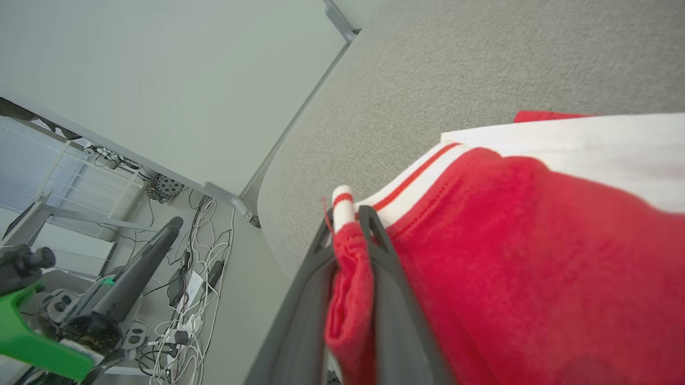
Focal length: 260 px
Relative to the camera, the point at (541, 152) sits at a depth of 137 millimeters.
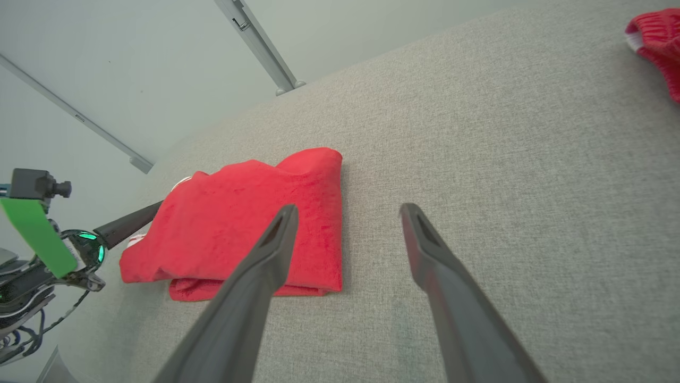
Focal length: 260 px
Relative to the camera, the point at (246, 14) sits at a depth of 632 millimeters.
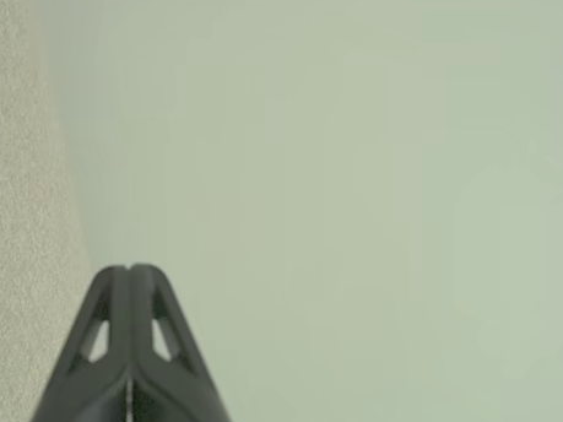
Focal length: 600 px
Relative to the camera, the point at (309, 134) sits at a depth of 787 millimeters.
